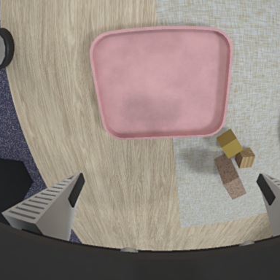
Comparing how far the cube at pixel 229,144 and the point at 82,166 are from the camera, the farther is the point at 82,166.
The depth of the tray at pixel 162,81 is 28.5 cm.
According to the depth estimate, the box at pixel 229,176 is 31.1 cm from the camera.
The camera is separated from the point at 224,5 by 20.1 cm.
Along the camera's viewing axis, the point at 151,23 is 23.5 cm out.
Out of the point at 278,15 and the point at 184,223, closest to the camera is the point at 278,15.
